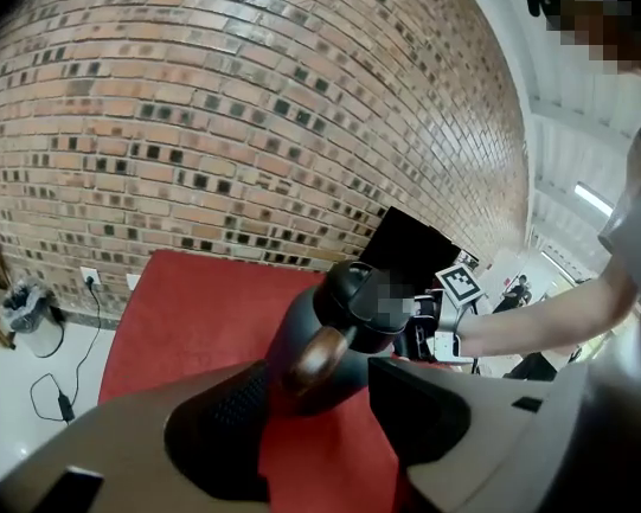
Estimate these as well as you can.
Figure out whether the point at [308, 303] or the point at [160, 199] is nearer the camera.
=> Should be the point at [308, 303].
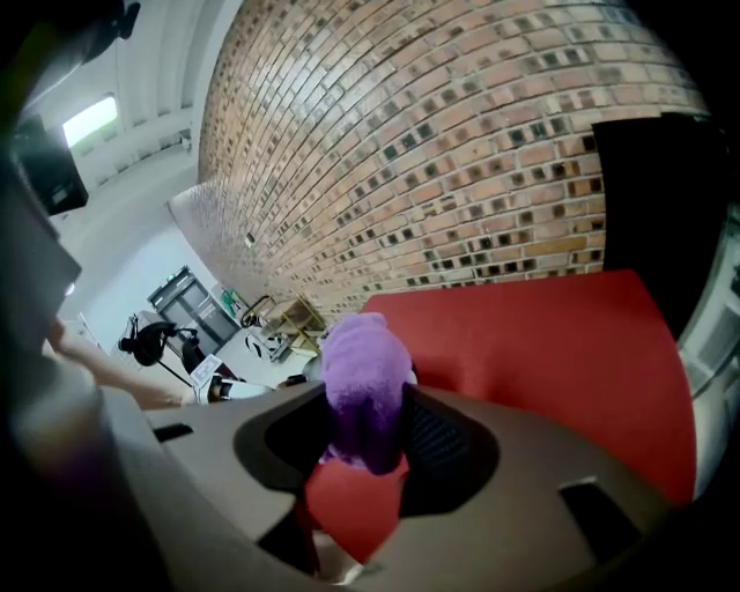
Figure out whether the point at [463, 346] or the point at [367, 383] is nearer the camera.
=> Should be the point at [367, 383].
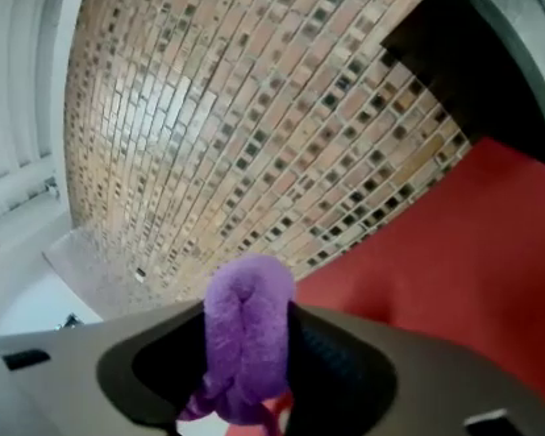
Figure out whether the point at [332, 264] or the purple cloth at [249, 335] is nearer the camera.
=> Should be the purple cloth at [249, 335].
